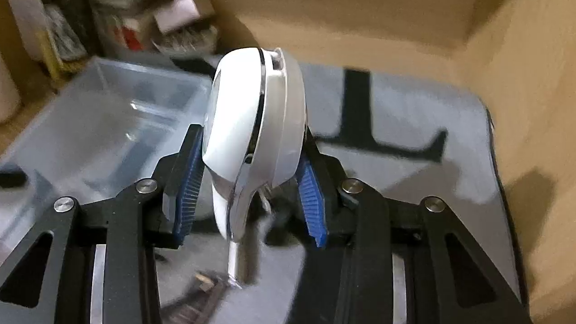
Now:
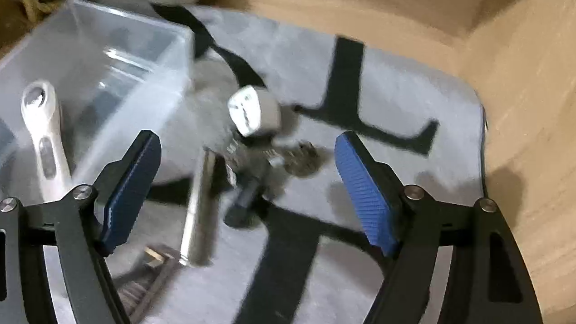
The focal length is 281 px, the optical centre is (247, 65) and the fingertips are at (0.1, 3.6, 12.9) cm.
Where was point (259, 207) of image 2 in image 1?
[294, 228]
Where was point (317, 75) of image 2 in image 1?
[331, 106]
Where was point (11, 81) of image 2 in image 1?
[46, 137]
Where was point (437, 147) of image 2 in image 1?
[449, 153]
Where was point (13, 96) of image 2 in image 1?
[49, 150]
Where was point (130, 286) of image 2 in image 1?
[184, 309]
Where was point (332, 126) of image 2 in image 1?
[349, 150]
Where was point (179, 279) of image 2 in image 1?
[229, 299]
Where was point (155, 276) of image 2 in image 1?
[207, 298]
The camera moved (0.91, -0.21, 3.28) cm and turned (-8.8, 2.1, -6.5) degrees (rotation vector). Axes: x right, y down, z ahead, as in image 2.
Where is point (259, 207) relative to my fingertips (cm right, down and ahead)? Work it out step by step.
In image 1: (294, 228)
Lens distortion: too large to triangulate
Estimated depth ~ 21.0 cm
Right of the camera ~ 1.0 cm
Down from the camera ~ 11.7 cm
From the fingertips = (right, down, depth) - fingertips = (1.0, 11.7, 21.0) - (0.1, 3.6, 12.9) = (0.9, 8.1, 8.1) cm
Between the fingers? no
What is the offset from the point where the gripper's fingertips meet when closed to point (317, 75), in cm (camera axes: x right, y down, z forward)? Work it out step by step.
In image 1: (331, 106)
Lens distortion: small
With the camera's turn undone = (331, 106) rotated by (8.8, -2.1, 6.5) degrees = (316, 71)
Shift in y = 71 - 75 = -4 px, too small to triangulate
Estimated depth ~ 32.4 cm
Right of the camera ~ 8.3 cm
Down from the camera ~ 1.1 cm
From the fingertips = (right, down, depth) - fingertips = (8.3, 1.1, 32.4) - (0.1, 3.6, 12.9) = (8.2, -2.5, 19.5) cm
Between the fingers? no
